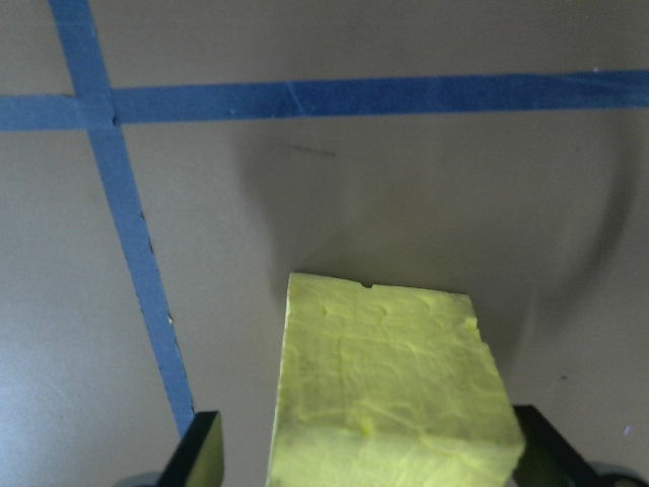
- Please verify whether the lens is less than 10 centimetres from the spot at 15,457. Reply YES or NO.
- NO
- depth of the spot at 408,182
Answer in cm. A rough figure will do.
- Approximately 14 centimetres.
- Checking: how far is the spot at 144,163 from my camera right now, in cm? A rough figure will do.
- Roughly 14 centimetres.
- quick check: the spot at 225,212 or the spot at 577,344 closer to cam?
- The closer one is the spot at 225,212.
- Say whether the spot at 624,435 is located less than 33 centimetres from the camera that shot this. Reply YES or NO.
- YES
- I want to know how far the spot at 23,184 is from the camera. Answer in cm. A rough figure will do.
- It's 14 centimetres away.
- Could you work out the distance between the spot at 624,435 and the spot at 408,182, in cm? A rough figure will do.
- Best guess: 15 centimetres.
